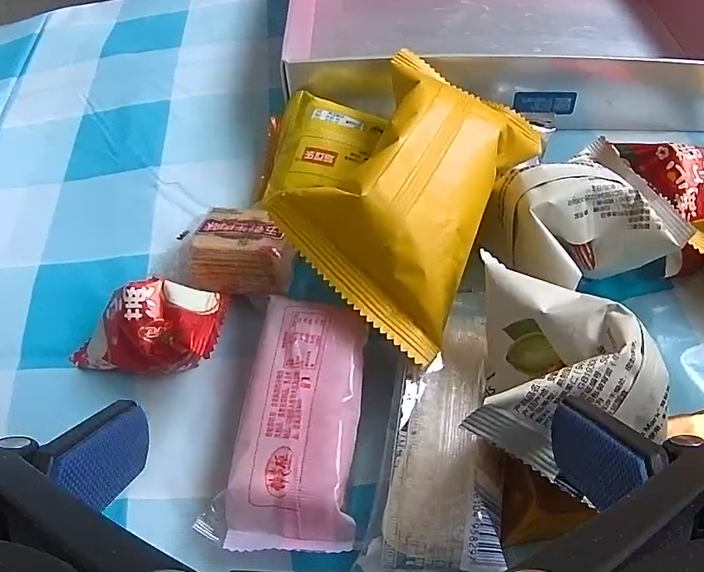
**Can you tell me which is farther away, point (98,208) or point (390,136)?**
point (98,208)

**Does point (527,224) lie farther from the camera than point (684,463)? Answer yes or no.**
yes

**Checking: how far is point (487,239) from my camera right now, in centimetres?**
22.6

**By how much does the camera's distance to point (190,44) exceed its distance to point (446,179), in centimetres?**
15.6

